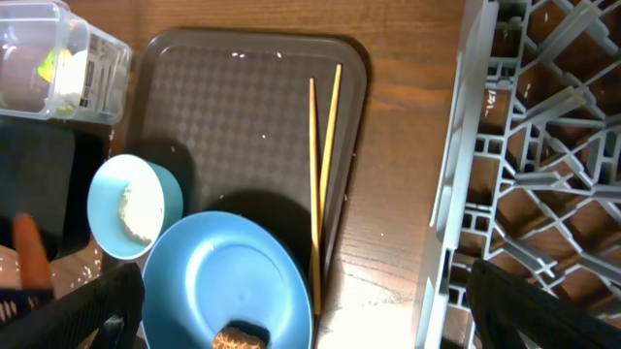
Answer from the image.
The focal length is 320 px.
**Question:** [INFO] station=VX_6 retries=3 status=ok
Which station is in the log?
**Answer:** Station VX_6

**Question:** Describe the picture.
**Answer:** A wooden surface holds a dark tray with thin wooden sticks, a blue plate, a light-blue cup, a clear container and a grey plastic crate, with black gripper fingers at the bottom.

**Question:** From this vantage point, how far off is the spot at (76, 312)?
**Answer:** 6.4 cm

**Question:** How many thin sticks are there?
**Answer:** Two

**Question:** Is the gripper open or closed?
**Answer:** The gripper is open.

